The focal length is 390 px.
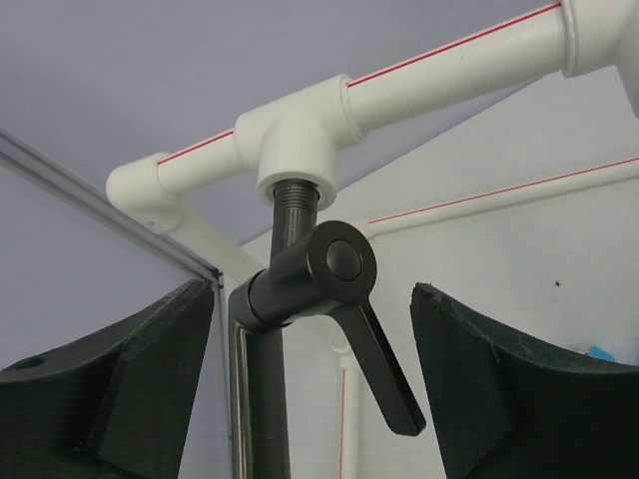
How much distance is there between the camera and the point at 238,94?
53.0cm

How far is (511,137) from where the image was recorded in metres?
0.59

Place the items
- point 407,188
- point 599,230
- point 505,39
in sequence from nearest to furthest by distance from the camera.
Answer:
point 505,39 < point 599,230 < point 407,188

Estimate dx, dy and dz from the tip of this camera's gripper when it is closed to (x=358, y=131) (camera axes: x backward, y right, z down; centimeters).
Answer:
(-2.8, 2.1, -6.8)

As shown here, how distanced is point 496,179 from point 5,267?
638 millimetres

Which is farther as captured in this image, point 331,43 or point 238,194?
point 238,194

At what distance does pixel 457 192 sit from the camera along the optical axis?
588mm

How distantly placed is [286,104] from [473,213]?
1.438 feet

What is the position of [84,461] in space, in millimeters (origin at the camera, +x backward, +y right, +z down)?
(-69, -42, 39)

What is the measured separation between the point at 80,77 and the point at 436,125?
0.52 meters

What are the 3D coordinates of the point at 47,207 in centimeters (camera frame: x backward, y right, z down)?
(-52.5, -37.0, -4.7)

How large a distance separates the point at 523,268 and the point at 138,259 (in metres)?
0.57

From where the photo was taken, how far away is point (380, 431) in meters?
0.47

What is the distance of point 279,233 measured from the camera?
0.537 ft

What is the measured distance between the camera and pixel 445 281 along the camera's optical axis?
527 mm

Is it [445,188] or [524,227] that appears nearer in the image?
[524,227]

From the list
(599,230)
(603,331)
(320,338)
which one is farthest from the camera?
(320,338)

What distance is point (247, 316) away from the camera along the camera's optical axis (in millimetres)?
172

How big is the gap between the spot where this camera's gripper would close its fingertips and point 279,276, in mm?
14

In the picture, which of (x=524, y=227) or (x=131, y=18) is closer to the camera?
(x=131, y=18)

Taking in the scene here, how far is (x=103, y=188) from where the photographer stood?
58.7cm

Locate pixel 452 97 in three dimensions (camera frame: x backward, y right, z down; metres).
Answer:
(-0.164, 0.056, -0.061)

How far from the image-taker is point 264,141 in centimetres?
18.6

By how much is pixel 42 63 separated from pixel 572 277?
0.66m

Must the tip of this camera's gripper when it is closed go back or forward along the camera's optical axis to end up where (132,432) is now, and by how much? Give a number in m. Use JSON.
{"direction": "back", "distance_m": 0.065}

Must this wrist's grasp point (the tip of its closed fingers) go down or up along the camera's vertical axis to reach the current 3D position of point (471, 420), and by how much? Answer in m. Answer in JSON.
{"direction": "down", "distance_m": 0.024}

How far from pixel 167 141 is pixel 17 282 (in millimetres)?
255
